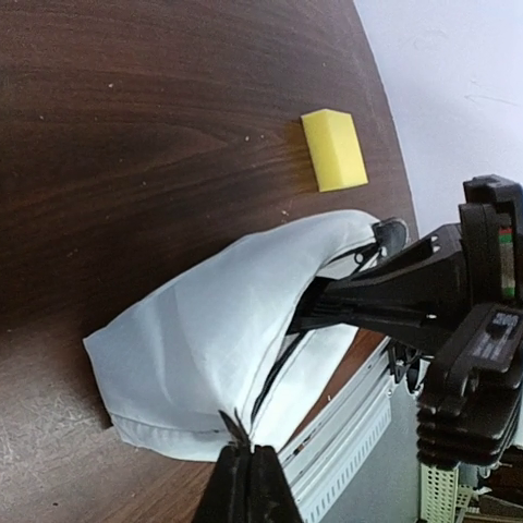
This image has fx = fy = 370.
Move the jaws to point at the white pouch: how far each way (inches)?
0.8 inches left and 0.3 inches up, then it's aligned.

Project the fingertip-to-white pouch vector onto the approach axis: how long is it (inches)?
1.7 inches or so.

